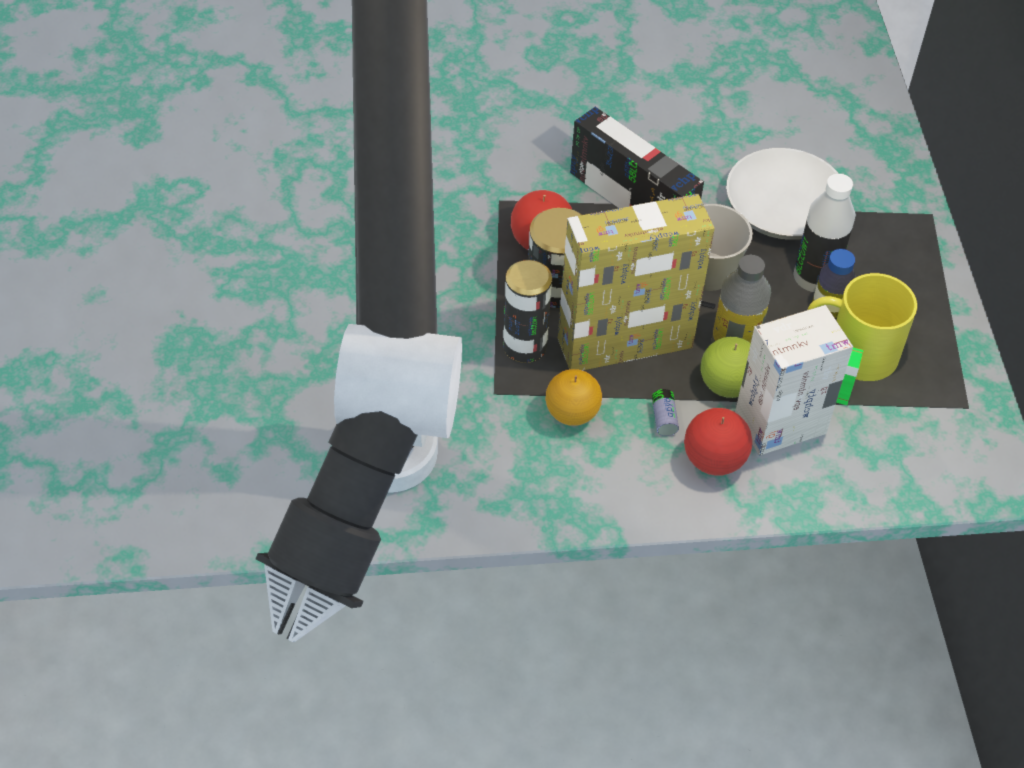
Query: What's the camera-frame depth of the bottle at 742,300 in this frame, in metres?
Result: 1.96
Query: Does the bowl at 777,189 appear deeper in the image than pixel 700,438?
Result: yep
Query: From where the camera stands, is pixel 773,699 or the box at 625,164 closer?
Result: box at 625,164
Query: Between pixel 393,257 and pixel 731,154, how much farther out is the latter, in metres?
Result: 0.88
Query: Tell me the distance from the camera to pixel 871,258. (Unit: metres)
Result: 2.15
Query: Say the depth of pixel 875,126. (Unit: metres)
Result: 2.30
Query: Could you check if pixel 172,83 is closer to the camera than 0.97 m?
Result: nope
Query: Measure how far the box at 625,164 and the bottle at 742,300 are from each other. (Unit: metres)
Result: 0.27
